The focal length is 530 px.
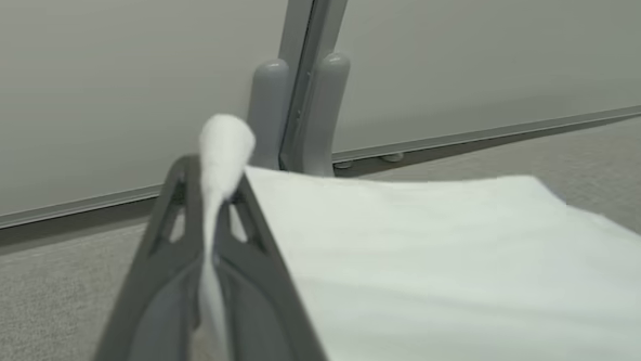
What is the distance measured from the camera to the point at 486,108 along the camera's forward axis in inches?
29.70

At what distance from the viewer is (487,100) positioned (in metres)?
0.754

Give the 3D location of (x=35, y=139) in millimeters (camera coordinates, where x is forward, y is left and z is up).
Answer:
(488, 285, 39)

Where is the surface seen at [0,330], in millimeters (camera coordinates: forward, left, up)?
(186, 120, -58)

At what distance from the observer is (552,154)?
360 mm

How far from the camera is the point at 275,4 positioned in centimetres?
49.2

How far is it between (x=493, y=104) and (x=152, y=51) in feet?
1.568

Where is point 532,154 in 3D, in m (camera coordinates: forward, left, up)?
(0.358, -0.130, 0.017)

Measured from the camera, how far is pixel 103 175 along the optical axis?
554 millimetres

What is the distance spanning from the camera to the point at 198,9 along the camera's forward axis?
0.466 meters

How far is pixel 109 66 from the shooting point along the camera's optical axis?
1.544 feet

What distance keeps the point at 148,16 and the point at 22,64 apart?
12.3 centimetres

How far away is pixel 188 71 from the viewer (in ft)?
1.686

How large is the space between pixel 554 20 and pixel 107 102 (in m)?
0.545

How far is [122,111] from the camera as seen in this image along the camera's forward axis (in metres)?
0.514
